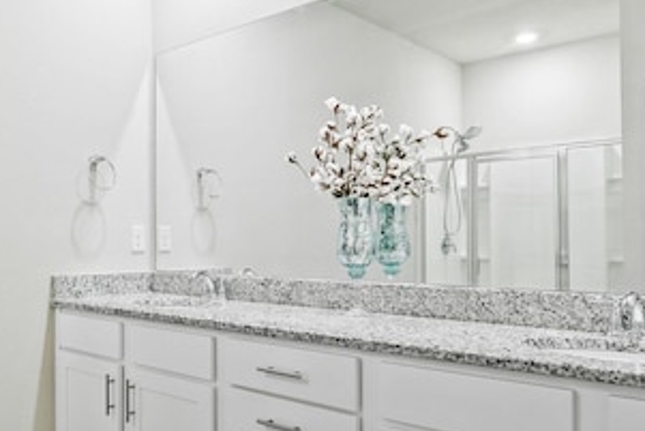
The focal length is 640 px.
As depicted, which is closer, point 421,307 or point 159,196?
point 421,307

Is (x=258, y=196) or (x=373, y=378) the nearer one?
(x=373, y=378)

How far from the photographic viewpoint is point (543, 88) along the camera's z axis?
195cm

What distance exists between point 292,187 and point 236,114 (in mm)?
439

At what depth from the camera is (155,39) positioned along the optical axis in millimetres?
2867

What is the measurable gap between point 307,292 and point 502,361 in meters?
1.07

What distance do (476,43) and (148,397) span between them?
1.51m

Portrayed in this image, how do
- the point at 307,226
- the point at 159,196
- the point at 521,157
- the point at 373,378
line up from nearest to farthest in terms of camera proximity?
the point at 373,378, the point at 521,157, the point at 307,226, the point at 159,196

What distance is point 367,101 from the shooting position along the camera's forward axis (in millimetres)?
2245

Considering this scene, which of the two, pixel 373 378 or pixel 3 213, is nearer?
pixel 373 378

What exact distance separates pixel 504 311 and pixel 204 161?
139 centimetres

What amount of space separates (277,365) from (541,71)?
1105 millimetres

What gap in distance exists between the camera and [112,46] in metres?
2.68

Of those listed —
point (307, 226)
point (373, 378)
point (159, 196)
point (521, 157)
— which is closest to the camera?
point (373, 378)

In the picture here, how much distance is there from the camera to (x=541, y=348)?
5.06ft

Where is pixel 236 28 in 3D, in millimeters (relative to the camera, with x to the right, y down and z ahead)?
(-358, -750, 2597)

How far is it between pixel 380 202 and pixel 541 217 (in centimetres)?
48

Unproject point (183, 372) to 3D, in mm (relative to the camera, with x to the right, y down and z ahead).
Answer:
(-432, 482, 1910)

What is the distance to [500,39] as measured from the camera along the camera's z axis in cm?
203

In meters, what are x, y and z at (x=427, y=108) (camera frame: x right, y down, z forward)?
(0.31, -0.33, 2.12)

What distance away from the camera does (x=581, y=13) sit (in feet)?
6.22

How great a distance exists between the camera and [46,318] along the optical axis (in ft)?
7.70

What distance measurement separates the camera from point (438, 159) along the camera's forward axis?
210 cm
